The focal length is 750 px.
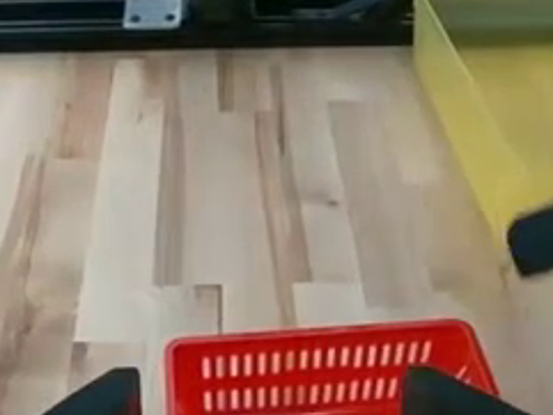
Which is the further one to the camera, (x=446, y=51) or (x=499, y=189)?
(x=446, y=51)

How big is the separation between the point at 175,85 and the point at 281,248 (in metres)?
0.204

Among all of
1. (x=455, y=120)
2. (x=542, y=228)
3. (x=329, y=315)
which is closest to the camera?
(x=542, y=228)

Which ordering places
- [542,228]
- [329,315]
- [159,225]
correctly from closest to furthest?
[542,228] < [329,315] < [159,225]

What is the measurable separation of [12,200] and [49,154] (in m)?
0.054

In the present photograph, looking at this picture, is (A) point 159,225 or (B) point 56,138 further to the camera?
(B) point 56,138

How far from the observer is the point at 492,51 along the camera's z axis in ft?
2.231

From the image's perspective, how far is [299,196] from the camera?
1.724 feet

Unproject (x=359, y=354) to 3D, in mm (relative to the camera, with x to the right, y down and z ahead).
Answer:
(40, 74, 373)

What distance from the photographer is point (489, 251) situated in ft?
1.616

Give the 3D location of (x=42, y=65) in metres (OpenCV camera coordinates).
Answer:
(-0.203, -0.123, 0.636)

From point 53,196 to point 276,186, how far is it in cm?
15.7

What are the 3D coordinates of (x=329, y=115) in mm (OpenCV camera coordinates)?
(39, -71, 598)

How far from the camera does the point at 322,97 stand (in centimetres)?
61.6

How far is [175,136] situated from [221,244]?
0.121 m

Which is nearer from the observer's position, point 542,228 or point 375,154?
point 542,228

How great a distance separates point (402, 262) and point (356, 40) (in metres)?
0.266

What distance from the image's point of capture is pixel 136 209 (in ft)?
1.667

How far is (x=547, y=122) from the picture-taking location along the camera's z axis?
1.993 ft

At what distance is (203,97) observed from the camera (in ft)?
2.002

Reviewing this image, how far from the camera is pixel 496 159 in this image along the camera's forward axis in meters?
0.477

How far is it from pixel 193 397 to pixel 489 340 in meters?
0.182

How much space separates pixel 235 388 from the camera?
37.2 centimetres
